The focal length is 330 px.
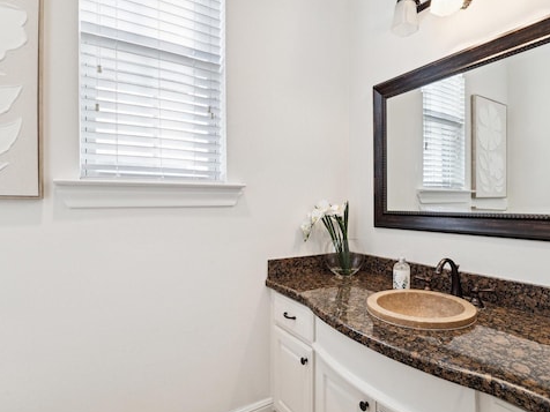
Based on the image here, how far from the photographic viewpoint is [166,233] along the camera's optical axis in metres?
1.60

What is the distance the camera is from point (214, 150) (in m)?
1.73

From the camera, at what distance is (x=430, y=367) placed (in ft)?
2.80

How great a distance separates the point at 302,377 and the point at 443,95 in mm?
1491

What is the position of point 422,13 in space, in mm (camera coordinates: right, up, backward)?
(728, 950, -1545)

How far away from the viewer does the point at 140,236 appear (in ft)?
5.07

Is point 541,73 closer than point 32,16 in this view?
Yes

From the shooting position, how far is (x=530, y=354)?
32.7 inches

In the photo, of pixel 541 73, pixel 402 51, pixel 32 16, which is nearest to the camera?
pixel 541 73

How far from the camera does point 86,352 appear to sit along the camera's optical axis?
4.81 feet

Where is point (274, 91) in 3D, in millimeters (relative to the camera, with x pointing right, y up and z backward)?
(6, 639, -1853)

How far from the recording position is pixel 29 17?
4.40ft

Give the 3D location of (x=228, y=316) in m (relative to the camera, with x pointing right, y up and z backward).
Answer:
(-0.23, -0.57, -1.74)

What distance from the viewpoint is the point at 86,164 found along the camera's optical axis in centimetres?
146

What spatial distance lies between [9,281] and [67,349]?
34cm

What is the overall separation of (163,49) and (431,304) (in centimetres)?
165

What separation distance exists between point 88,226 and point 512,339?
5.23 feet

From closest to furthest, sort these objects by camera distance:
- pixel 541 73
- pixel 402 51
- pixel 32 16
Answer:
pixel 541 73
pixel 32 16
pixel 402 51

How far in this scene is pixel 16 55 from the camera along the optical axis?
4.34 feet

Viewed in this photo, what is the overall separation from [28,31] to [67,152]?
1.49ft

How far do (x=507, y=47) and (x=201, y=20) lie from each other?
1.40 meters

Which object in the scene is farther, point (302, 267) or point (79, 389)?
point (302, 267)

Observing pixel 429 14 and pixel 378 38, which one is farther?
pixel 378 38
